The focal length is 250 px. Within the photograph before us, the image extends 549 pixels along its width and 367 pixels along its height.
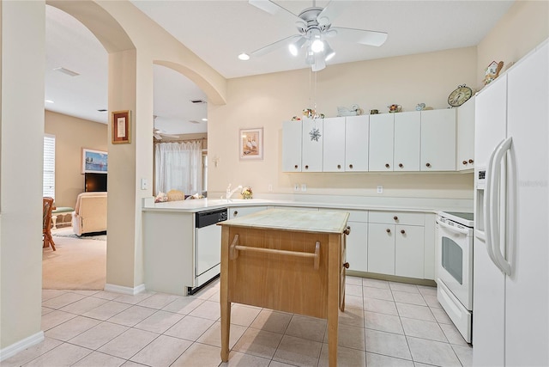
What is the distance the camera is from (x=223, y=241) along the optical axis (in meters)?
1.66

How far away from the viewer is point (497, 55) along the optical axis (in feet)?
8.93

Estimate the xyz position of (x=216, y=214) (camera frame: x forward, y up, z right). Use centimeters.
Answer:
(300, -36, -68)

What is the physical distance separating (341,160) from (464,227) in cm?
170

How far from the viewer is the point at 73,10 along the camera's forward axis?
88.6 inches

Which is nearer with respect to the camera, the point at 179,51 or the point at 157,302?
the point at 157,302

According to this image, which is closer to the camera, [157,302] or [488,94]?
[488,94]

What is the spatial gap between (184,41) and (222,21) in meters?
0.71

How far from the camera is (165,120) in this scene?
278 inches

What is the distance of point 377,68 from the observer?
357cm

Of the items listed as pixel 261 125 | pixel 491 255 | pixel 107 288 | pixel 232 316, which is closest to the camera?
pixel 491 255

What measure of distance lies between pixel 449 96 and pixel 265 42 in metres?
2.41

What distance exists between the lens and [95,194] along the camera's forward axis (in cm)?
545

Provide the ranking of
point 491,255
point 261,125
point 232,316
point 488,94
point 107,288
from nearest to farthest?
1. point 491,255
2. point 488,94
3. point 232,316
4. point 107,288
5. point 261,125

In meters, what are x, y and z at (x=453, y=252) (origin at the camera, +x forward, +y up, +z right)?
(2.23, -0.60, 1.56)

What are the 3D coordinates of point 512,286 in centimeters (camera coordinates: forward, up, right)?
(110, -44, 103)

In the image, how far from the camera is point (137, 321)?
7.06 feet

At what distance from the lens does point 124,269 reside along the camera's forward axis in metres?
2.69

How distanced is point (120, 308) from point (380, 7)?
3801 millimetres

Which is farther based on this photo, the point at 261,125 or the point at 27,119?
the point at 261,125

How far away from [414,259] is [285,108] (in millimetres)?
2731

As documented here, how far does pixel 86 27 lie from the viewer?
2.68 m

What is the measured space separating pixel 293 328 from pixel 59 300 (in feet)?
7.66
